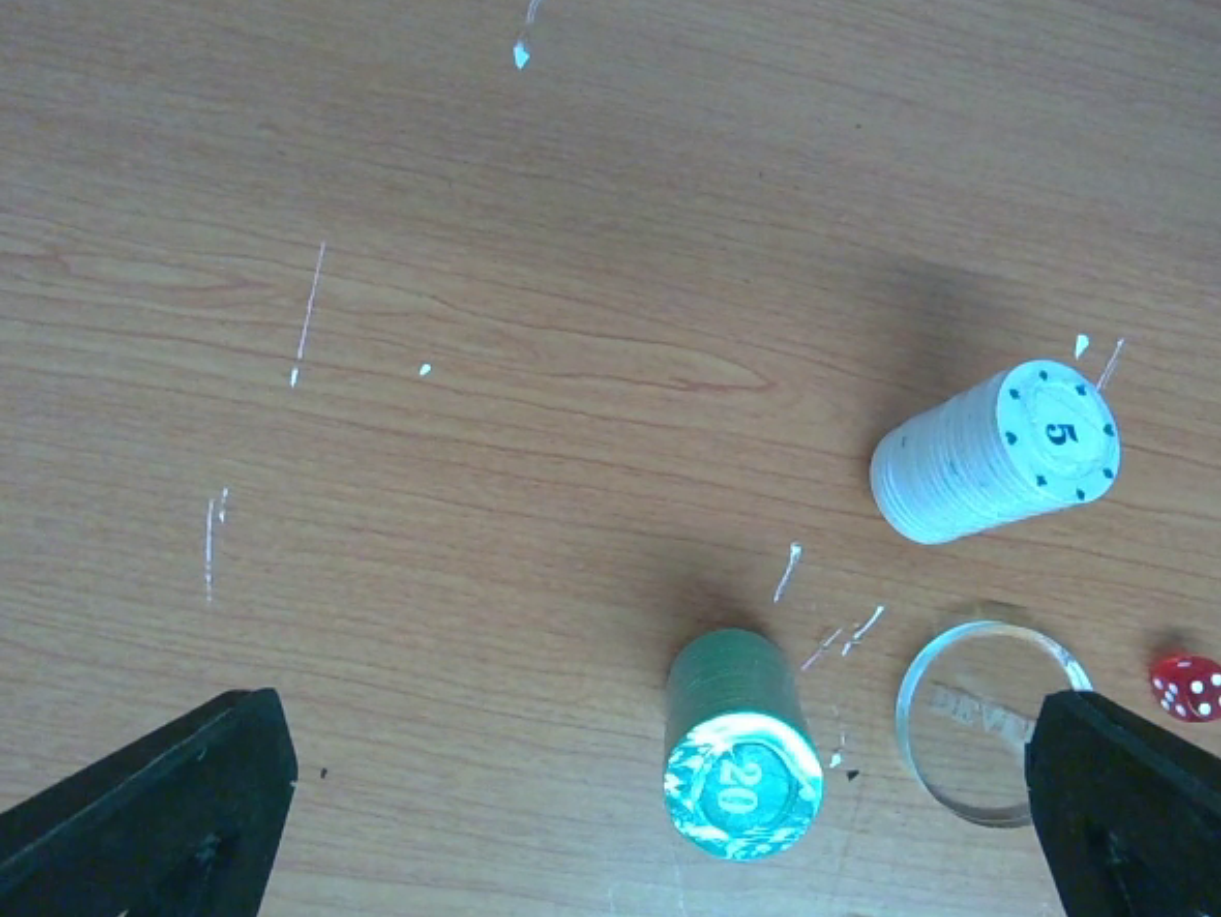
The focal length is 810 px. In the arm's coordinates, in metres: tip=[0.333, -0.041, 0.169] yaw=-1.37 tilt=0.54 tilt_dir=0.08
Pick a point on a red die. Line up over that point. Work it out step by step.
Red die: pixel (1193, 688)
Where the gripper would land: (624, 611)
Offset right in the picture ≈ 0.171 m
Offset up in the picture ≈ -0.024 m
Picture right, in the arm's axes = (cos(yaw), sin(yaw)) = (cos(-1.37), sin(-1.37)) = (0.199, -0.980)
Picture up, in the arm's axes = (-sin(yaw), cos(yaw)) = (0.980, 0.199)
Move = offset right × picture right + offset up × picture up = 0.171 × (0.199, -0.980) + (-0.024) × (0.980, 0.199) = (0.011, -0.172) m
Goal = tip + move = (0.333, -0.041) + (0.011, -0.172) = (0.344, -0.213) m
Length of the move = √(0.011² + (-0.172)²) = 0.172 m
Already lined up (within 0.02 m)? 0.172 ≥ 0.02, so no
